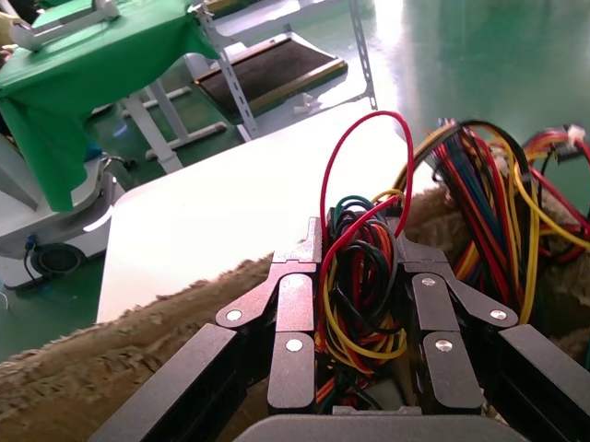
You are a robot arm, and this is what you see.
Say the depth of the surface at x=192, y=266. 66 cm
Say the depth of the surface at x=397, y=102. 213 cm
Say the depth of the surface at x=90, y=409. 23 cm
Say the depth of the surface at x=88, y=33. 128 cm
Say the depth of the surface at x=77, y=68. 109 cm
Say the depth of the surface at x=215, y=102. 167 cm
